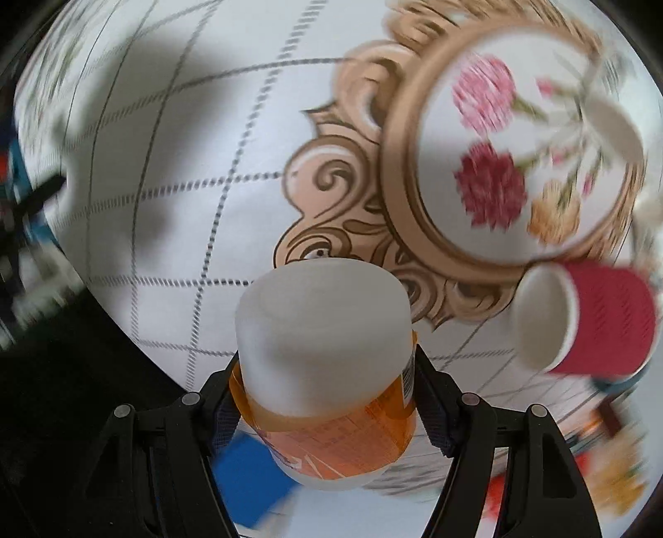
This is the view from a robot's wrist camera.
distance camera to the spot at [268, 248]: 5.7 inches
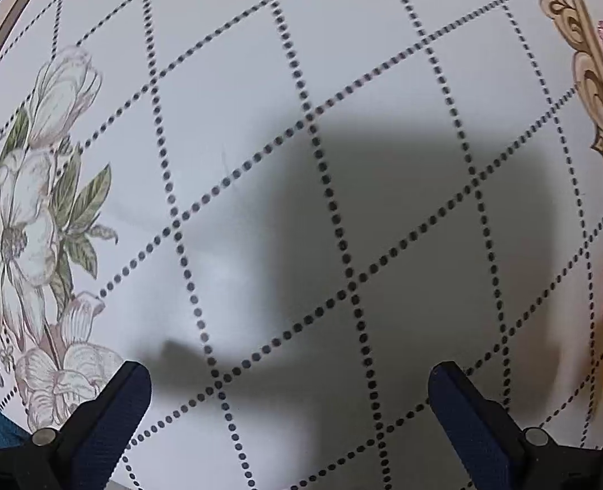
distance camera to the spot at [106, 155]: 5.1 inches
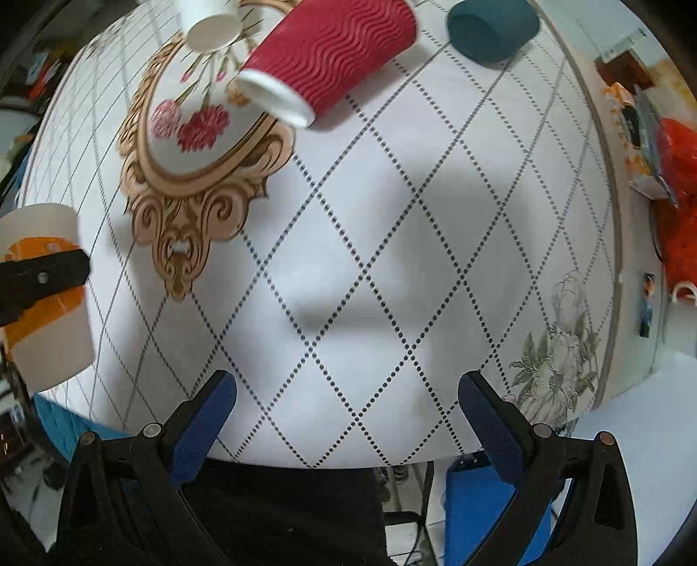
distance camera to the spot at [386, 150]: 7.7 inches
